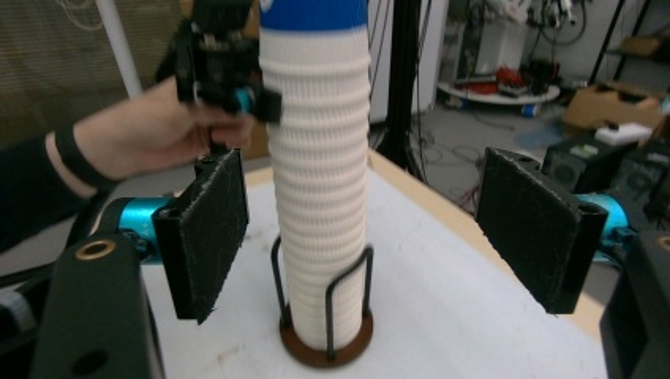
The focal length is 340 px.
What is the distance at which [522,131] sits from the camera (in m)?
2.461

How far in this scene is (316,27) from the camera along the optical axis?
7.83 inches

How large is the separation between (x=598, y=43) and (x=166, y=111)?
12.061 feet

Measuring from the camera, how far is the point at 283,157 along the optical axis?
0.249 meters

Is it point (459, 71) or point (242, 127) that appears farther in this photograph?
point (459, 71)

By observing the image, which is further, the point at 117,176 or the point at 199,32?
the point at 117,176

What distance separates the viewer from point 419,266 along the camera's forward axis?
0.476 meters

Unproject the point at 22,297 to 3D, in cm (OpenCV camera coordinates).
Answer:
(-5.9, 2.1, 6.5)

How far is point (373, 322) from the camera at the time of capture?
15.35 inches

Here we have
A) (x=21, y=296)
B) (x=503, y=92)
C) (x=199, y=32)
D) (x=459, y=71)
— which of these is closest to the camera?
(x=21, y=296)

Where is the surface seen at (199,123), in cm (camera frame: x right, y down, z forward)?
(-12.1, -6.0, 30.8)

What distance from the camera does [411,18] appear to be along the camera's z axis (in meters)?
1.299

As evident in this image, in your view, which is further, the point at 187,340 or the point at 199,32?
the point at 187,340

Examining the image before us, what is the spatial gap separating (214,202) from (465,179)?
2002 millimetres

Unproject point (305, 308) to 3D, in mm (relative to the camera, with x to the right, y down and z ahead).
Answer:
(-27, 114, 330)

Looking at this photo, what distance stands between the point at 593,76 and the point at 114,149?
3456 mm

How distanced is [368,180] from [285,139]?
17.42 inches

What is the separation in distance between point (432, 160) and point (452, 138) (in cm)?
39.4

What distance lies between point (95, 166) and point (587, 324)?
545 mm

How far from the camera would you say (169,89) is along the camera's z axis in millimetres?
269

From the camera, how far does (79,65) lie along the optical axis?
6.806 ft

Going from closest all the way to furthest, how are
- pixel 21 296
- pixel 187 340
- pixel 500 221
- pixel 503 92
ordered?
pixel 21 296
pixel 500 221
pixel 187 340
pixel 503 92

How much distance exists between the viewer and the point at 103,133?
28.3 centimetres
